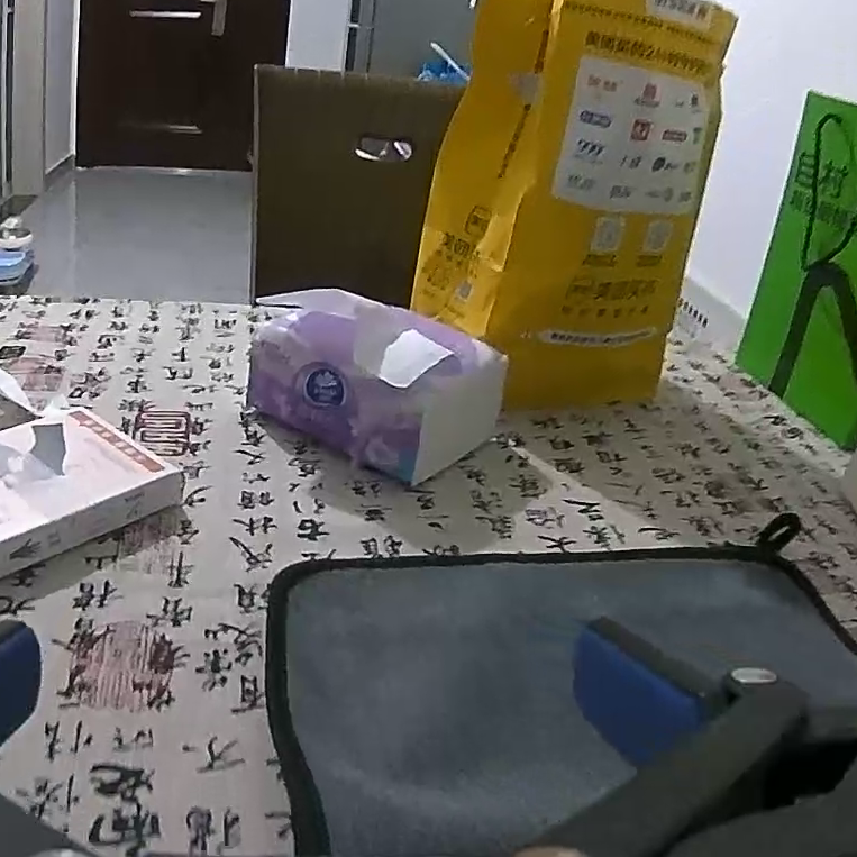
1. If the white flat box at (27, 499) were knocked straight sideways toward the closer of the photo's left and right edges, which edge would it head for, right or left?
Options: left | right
left
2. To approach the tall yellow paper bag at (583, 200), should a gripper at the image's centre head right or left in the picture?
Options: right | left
right
